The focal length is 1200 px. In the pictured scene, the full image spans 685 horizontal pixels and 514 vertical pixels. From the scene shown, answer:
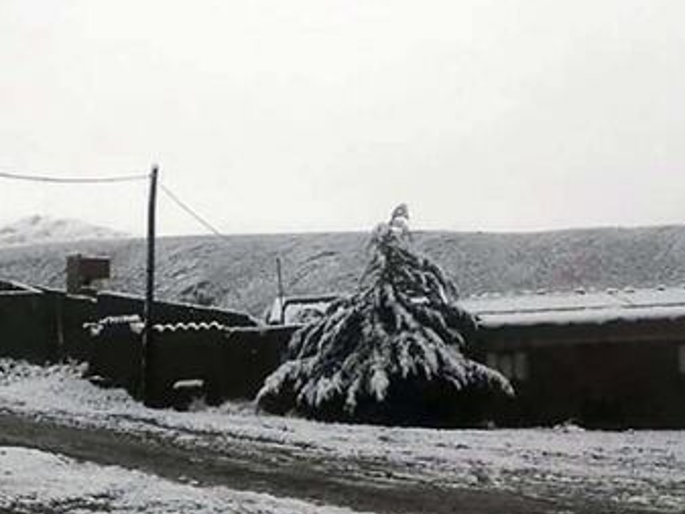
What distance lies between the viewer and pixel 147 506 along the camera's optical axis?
13611 millimetres

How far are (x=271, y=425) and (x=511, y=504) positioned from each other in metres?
13.3

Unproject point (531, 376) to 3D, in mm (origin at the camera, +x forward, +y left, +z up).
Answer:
(32554, -4954, -3168)

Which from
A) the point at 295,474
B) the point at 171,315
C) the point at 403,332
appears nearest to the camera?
the point at 295,474

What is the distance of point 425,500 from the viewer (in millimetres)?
15501

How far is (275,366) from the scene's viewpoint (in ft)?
118

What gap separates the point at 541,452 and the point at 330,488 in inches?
323

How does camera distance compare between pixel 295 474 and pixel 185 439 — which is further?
pixel 185 439

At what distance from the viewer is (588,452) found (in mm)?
23853

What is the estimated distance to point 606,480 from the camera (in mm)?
18583

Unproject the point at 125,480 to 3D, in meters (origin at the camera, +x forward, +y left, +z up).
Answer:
(16.08, 2.93, -3.01)

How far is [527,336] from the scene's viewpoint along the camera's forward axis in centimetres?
3263

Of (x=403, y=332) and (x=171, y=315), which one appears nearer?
(x=403, y=332)

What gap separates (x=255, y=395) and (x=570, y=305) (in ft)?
31.2

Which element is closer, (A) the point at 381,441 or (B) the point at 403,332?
(A) the point at 381,441

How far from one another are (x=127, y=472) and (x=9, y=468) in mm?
1680

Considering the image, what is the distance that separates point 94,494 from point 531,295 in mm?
24656

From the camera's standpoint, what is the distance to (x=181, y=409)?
34.8m

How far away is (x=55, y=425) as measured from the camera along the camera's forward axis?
25770 millimetres

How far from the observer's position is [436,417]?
31677 mm

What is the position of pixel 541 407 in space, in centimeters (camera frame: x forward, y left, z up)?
(3243, -519, -395)

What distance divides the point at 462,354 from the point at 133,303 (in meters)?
20.8

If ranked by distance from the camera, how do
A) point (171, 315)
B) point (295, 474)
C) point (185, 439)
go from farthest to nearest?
point (171, 315) → point (185, 439) → point (295, 474)
